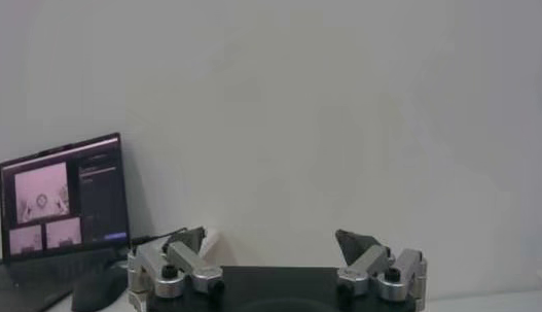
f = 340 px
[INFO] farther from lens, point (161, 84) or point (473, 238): point (161, 84)
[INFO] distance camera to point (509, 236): 62 centimeters
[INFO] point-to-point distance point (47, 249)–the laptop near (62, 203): 11 centimeters
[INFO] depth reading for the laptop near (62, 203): 77 centimeters
